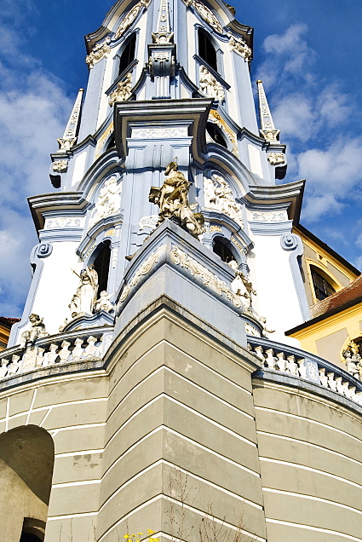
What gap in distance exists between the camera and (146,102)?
21.4 meters

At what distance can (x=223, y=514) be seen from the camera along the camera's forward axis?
9.53m

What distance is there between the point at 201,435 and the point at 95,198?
14.0 m

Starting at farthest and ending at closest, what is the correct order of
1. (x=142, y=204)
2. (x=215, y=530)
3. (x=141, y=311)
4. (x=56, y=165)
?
(x=56, y=165) → (x=142, y=204) → (x=141, y=311) → (x=215, y=530)

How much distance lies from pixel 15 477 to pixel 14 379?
1793 mm

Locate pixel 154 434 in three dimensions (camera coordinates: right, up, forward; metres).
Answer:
(-0.37, -2.28, 9.52)

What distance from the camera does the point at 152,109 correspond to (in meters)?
21.4

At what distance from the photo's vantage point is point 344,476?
12386 mm

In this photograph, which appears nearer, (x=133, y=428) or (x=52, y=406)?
(x=133, y=428)

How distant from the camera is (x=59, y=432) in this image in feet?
39.0

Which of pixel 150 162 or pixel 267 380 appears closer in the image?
pixel 267 380

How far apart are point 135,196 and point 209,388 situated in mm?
9331

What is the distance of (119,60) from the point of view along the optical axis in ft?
99.7

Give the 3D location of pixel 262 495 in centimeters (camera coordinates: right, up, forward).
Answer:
(129, -354, 1078)

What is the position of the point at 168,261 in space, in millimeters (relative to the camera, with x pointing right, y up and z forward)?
(-226, 174, 12006)

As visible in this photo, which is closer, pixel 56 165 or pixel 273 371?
pixel 273 371

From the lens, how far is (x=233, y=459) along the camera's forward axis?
10350mm

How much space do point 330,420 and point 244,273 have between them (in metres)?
8.29

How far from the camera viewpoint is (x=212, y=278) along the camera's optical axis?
13100 millimetres

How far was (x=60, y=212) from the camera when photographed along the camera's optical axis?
76.6 ft

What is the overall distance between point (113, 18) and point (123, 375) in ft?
86.7

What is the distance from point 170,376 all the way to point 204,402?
74 cm

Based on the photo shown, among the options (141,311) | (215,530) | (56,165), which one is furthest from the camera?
(56,165)
